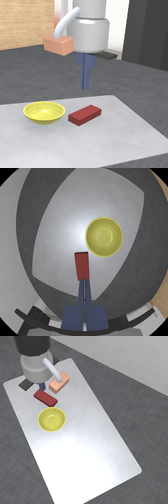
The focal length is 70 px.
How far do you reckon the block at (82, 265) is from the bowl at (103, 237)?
Measured in 3D, the distance from the block at (82, 265) to the bowl at (103, 237) is 7.8cm.
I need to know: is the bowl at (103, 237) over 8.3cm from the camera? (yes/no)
yes
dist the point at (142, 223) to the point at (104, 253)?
The distance separating the point at (142, 223) and the point at (104, 253) is roughly 15.8cm.
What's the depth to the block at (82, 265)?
The z-distance from the camera to the block at (82, 265) is 14.2cm.
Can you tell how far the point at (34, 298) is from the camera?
From the lens, the point at (34, 298) is about 34.0cm away.
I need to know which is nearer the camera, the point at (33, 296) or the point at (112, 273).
Out of the point at (33, 296) and the point at (112, 273), closest to the camera is the point at (112, 273).
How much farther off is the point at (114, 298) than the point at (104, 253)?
The point at (114, 298) sits deeper in the scene than the point at (104, 253), by 6.4cm.
